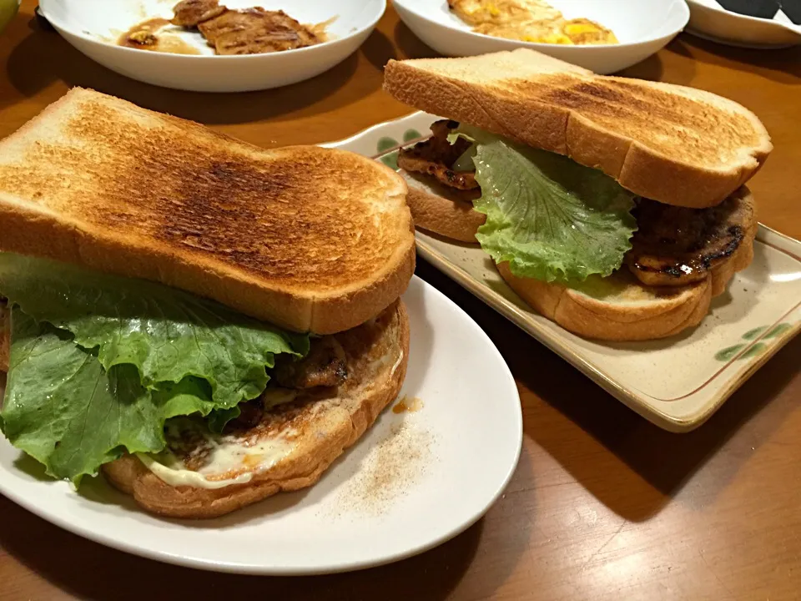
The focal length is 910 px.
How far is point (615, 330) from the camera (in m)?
0.294
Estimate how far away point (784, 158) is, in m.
0.408
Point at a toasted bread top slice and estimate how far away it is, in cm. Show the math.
Location: (597, 122)
Opposite edges: (387, 65), (761, 162)
Apparent span = sqrt((761 - 387)**2 + (162 - 65)**2) = 386 px
Actual span ~ 13.7 cm
Depth = focal length * actual span / apparent span = 910 * 13.7 / 386 = 32.3 cm
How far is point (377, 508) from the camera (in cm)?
23.6
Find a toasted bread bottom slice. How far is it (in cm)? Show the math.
Location: (290, 430)
Opposite edges: (155, 512), (408, 355)
Apparent span = sqrt((408 - 155)**2 + (512 - 355)**2) = 298 px
Actual span ~ 7.9 cm
Depth = focal length * actual span / apparent span = 910 * 7.9 / 298 = 24.1 cm
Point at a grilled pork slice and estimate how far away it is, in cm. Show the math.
Location: (687, 239)
Opposite edges: (626, 262), (754, 215)
Apparent span = sqrt((754 - 626)**2 + (262 - 215)**2) = 136 px
Actual span ~ 4.6 cm
Depth = focal length * actual span / apparent span = 910 * 4.6 / 136 = 30.8 cm
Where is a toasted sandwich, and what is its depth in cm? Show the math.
Location: (584, 186)
Opposite edges: (384, 86), (751, 256)
Apparent span = sqrt((751 - 384)**2 + (256 - 86)**2) = 404 px
Actual span ~ 13.9 cm
Depth = focal length * actual span / apparent span = 910 * 13.9 / 404 = 31.3 cm
